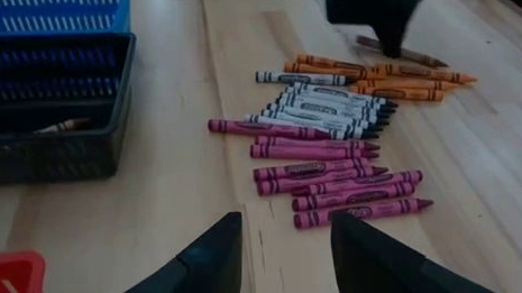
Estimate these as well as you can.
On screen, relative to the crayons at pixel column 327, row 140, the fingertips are lower.
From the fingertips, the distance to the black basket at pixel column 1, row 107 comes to 0.282m.
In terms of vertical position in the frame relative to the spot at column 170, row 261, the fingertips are further up.
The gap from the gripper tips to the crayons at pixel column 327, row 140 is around 0.165m.
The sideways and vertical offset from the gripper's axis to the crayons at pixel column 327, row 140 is 0.043m to the right and 0.021m down.
